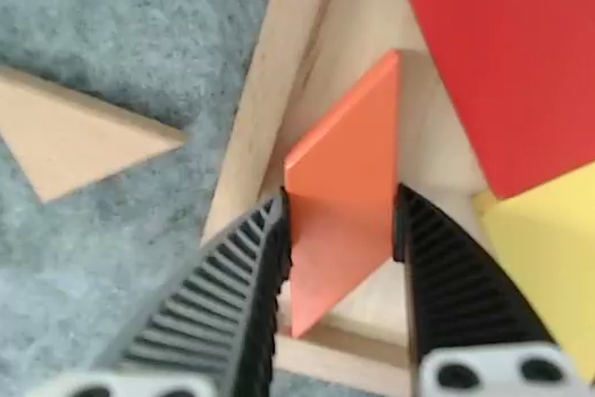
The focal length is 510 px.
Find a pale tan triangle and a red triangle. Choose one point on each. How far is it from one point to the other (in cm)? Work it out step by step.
Pale tan triangle: at (68, 138), depth ≈ 11.4 cm
Red triangle: at (562, 72), depth ≈ 11.3 cm
Difference across the image ≈ 11.0 cm
Depth difference = 11.4 - 11.3 = 0.1 cm
Distance = √(difference across the image² + depth difference²) = √(11.0² + 0.1²) = 11.0 cm
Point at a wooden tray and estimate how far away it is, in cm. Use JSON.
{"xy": [338, 11], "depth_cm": 11.4}
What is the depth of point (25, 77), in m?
0.114
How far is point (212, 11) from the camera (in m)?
0.114
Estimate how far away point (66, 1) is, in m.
0.112
